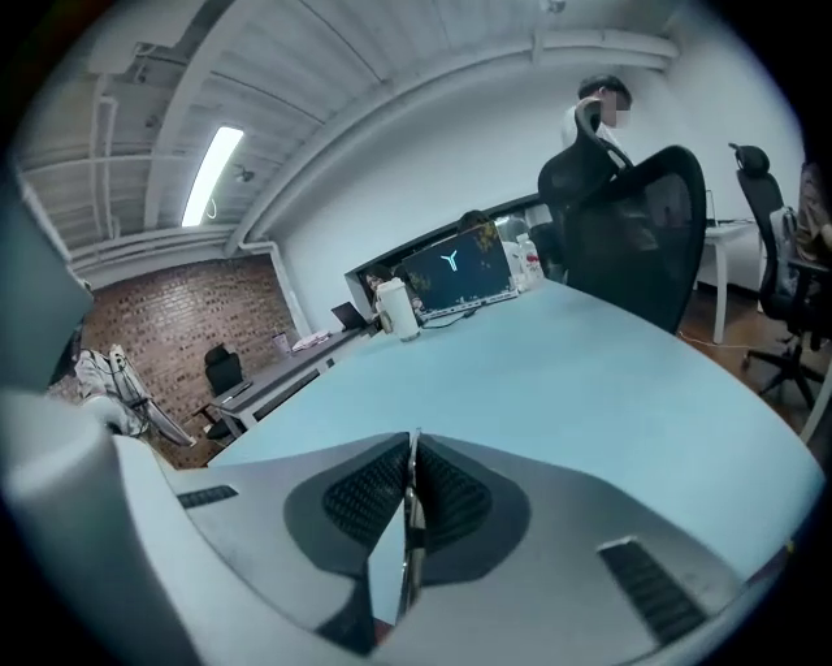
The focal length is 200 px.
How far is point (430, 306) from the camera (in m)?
0.75
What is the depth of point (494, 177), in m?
1.47
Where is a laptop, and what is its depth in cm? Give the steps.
Pixel: (460, 273)
Edge pixels: (414, 289), (505, 258)
Span in the image = √((505 − 414)² + (289 − 258)²) = 96 px
Physical span ≈ 33.9 cm
Depth = focal length × physical span / span in the image = 200 × 33.9 / 96 = 70.6 cm
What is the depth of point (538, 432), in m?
0.16
